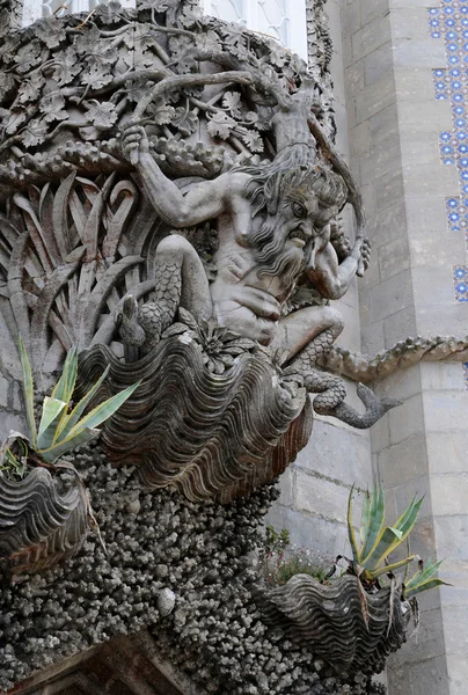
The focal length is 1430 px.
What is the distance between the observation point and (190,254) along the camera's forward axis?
6051 mm

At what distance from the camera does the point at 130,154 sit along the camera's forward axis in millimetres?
6145

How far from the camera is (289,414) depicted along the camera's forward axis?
235 inches

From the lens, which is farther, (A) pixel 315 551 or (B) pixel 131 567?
(A) pixel 315 551

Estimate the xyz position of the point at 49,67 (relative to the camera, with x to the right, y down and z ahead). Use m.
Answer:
(-0.83, -1.26, 6.43)

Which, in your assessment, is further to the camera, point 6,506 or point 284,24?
point 284,24

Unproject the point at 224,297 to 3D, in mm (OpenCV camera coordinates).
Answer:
(-42, -217, 6164)

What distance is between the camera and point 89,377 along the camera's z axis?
588cm

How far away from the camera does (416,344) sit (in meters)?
7.79

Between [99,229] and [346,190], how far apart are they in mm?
1264

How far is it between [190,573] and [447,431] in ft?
7.10

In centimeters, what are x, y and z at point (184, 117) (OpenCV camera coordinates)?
(-22, -101, 631)

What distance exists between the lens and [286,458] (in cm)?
635

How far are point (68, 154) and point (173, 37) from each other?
780 millimetres

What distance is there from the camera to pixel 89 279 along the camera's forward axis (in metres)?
6.25

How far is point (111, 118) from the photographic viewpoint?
20.5 ft

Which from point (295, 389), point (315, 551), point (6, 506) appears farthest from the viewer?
point (315, 551)

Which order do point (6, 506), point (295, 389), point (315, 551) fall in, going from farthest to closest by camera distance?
point (315, 551), point (295, 389), point (6, 506)

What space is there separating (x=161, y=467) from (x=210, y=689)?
40.7 inches

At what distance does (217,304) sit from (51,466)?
1117 millimetres

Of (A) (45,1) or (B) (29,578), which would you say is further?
(A) (45,1)

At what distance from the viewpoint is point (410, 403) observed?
307 inches

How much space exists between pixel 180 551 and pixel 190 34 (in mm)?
2328
